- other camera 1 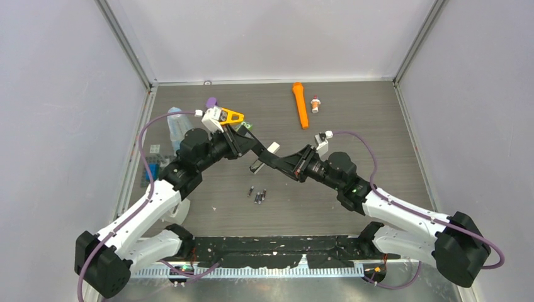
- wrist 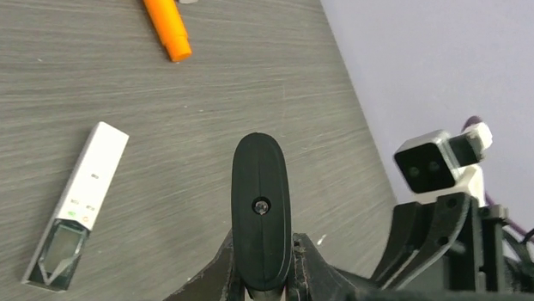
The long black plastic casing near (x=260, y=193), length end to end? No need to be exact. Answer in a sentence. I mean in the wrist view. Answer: The physical length of the long black plastic casing near (x=260, y=193) comes to roughly 4 centimeters.
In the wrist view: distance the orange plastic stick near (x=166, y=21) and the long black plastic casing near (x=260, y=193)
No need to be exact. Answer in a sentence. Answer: A straight line from the orange plastic stick near (x=166, y=21) to the long black plastic casing near (x=260, y=193) would be 41 centimeters long.
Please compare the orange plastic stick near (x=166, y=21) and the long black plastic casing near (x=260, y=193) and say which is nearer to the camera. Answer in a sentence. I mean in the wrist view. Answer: Between the long black plastic casing near (x=260, y=193) and the orange plastic stick near (x=166, y=21), the nearer to the camera turns out to be the long black plastic casing.
